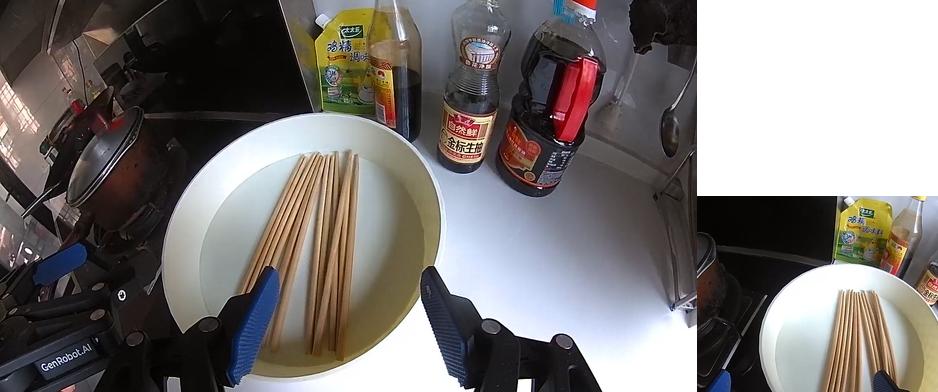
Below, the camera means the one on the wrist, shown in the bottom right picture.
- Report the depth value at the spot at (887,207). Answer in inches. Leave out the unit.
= 14.6
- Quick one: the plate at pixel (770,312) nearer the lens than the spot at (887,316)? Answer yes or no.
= Yes.
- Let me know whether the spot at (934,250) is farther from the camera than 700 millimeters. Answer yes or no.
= No.
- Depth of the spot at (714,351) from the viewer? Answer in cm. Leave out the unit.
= 27.8
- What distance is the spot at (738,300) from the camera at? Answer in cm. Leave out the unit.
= 30.5
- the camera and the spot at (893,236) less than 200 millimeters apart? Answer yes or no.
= No.
